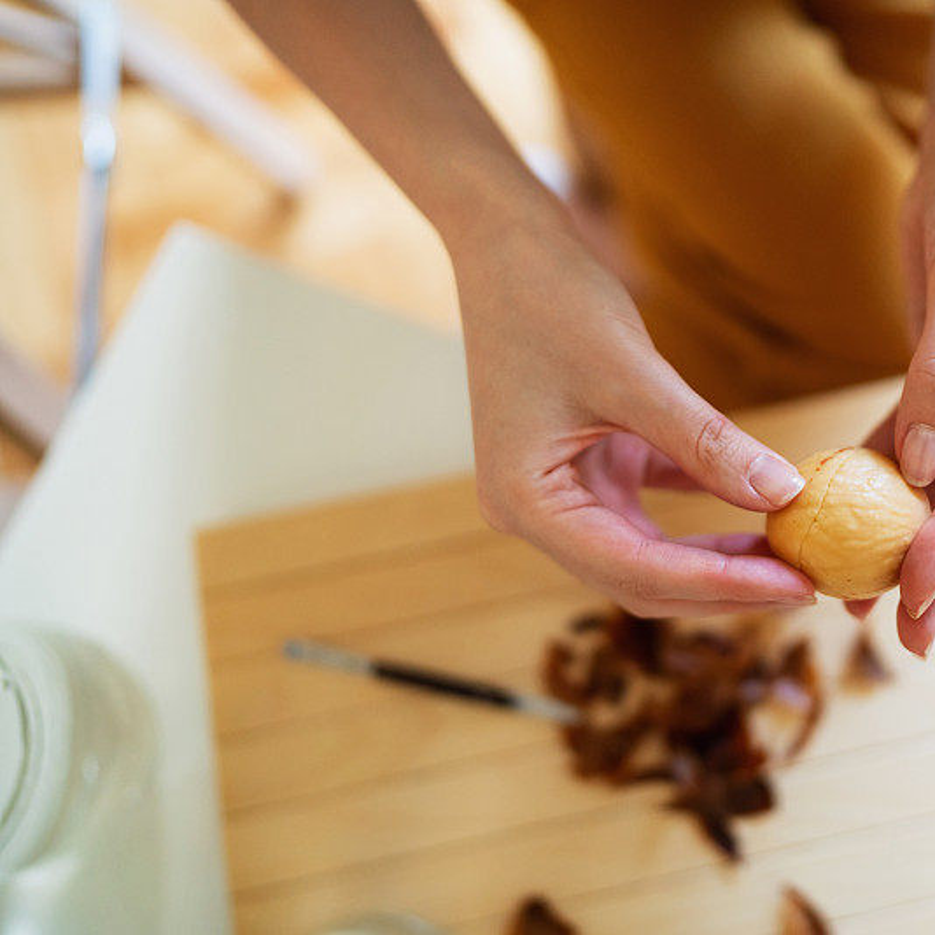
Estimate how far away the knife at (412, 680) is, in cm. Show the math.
Opposite edges: (281, 646), (579, 716)
Actual size across the line of sight ~ 7.7 cm
Size in pixels = sqrt((579 - 281)**2 + (716 - 646)**2) = 306 px
Focal length ~ 2550 px
Depth = focal length * actual size / size in pixels = 2550 * 7.7 / 306 = 64.2 cm
